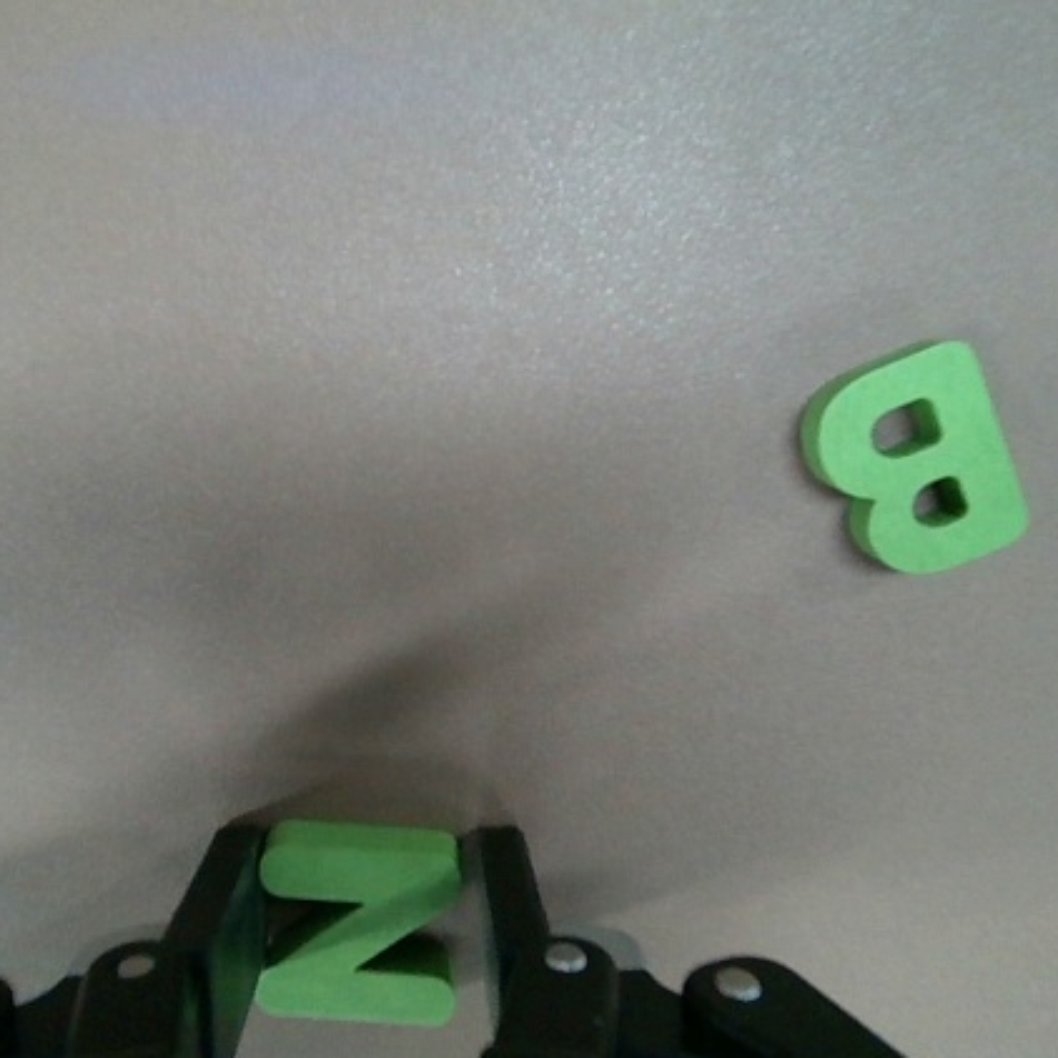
The estimated width of the small green letter at <938, 500> is 2 centimetres.
Relative to the camera, the small green letter at <938, 500> sits at a depth of 14 centimetres.
